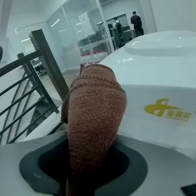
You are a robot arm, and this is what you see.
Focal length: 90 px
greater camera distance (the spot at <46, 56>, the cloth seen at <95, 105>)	the spot at <46, 56>
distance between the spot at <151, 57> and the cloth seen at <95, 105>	0.13 metres
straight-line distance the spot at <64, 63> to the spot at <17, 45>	2.14 metres
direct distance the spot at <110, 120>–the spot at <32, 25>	4.59 metres
